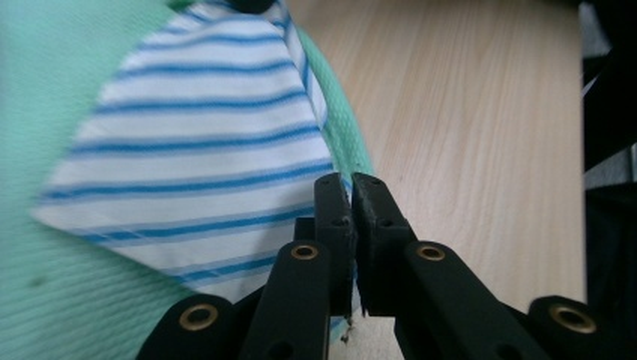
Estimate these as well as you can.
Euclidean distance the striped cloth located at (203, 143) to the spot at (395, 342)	10.4 cm
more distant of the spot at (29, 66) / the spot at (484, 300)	the spot at (29, 66)
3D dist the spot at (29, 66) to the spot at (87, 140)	4.9 cm
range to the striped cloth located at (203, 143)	11.6 cm
